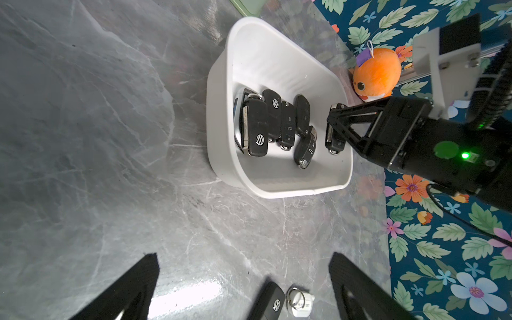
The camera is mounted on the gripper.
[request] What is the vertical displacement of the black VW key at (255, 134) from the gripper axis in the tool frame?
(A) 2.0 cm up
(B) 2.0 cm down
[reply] (A)
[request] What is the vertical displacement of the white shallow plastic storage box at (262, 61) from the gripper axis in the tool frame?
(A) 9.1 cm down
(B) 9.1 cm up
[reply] (B)
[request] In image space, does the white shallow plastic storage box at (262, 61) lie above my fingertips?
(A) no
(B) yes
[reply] (B)
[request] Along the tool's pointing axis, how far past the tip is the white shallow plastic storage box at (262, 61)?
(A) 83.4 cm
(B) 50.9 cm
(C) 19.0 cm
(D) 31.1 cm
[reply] (C)
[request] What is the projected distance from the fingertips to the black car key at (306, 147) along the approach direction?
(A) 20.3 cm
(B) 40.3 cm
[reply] (A)
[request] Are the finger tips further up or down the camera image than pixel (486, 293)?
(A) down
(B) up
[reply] (B)
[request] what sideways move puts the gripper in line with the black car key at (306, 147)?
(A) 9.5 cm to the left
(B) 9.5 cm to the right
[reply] (B)
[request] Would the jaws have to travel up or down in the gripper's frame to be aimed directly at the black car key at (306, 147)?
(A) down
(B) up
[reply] (A)
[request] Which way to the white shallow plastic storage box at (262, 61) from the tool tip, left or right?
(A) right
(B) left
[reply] (A)
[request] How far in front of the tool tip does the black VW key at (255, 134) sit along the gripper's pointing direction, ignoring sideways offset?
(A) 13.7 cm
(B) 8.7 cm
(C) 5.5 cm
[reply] (A)
